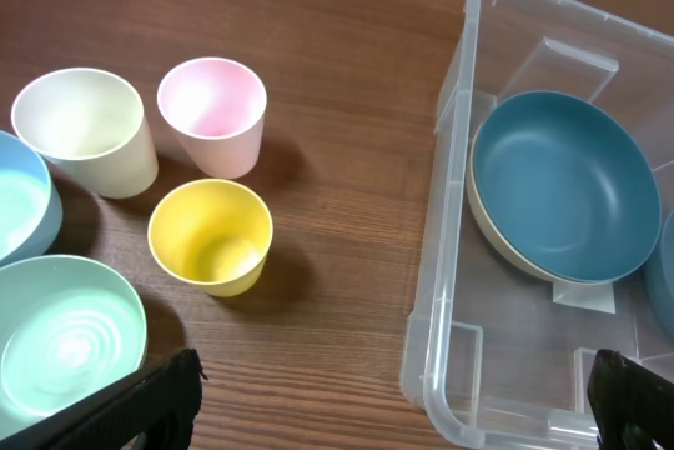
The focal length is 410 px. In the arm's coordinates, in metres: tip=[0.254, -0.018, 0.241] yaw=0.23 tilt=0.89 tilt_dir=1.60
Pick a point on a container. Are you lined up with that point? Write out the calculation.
Container: at (503, 344)
Spot straight below the gripper: (319, 392)
Offset right in the image ≈ 0.165 m
Offset up in the image ≈ 0.043 m
Image right, in the arm's axes = (cos(yaw), sin(yaw)) = (cos(0.23), sin(0.23)) = (0.974, 0.228)
Image up, in the arm's axes = (-sin(yaw), cos(yaw)) = (-0.228, 0.974)
Move = offset right · image right + offset up · image up = 0.165 · (0.974, 0.228) + 0.043 · (-0.228, 0.974) = (0.151, 0.080) m
Target = tip + move = (0.254, -0.018) + (0.151, 0.080) = (0.405, 0.062) m
Distance to move = √(0.151² + 0.080²) = 0.171 m
Lined up (within 0.02 m)? 0.171 ≥ 0.02, so no
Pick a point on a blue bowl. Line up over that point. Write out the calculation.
Blue bowl: at (29, 200)
Spot straight below the gripper: (319, 392)
Offset right in the image ≈ -0.239 m
Offset up in the image ≈ 0.137 m
Image right, in the arm's axes = (cos(yaw), sin(yaw)) = (cos(0.23), sin(0.23)) = (0.974, 0.228)
Image up, in the arm's axes = (-sin(yaw), cos(yaw)) = (-0.228, 0.974)
Move = offset right · image right + offset up · image up = -0.239 · (0.974, 0.228) + 0.137 · (-0.228, 0.974) = (-0.264, 0.079) m
Target = tip + move = (0.254, -0.018) + (-0.264, 0.079) = (-0.010, 0.061) m
Distance to move = √((-0.264)² + 0.079²) = 0.276 m
Already lined up (within 0.02 m)? 0.276 ≥ 0.02, so no
